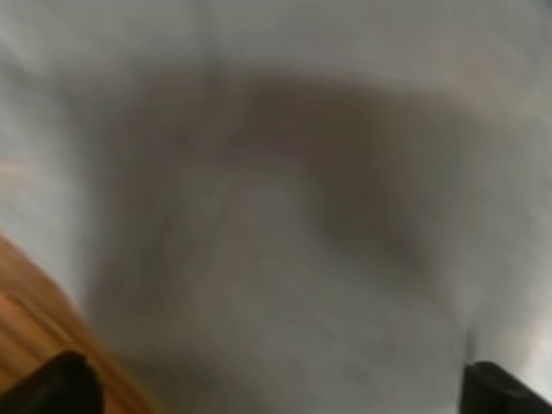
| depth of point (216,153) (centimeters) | 9 |
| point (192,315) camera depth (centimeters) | 11 |
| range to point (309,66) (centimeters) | 9 |
